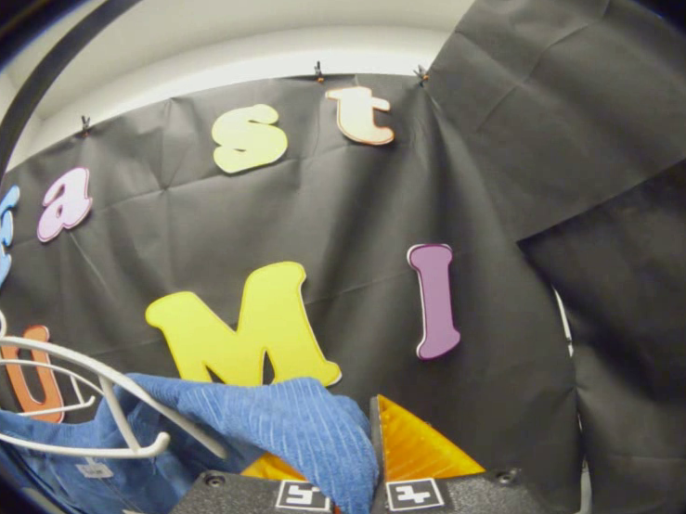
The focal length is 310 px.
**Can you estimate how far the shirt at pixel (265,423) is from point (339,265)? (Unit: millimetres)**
574 millimetres

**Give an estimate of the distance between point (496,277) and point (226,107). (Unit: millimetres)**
971 millimetres

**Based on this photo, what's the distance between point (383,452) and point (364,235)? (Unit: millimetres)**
633 millimetres

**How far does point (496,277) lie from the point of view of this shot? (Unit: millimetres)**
708 millimetres

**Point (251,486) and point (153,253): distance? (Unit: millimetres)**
669 millimetres

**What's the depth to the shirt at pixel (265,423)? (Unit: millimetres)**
92 millimetres

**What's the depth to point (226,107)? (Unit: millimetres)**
771 millimetres

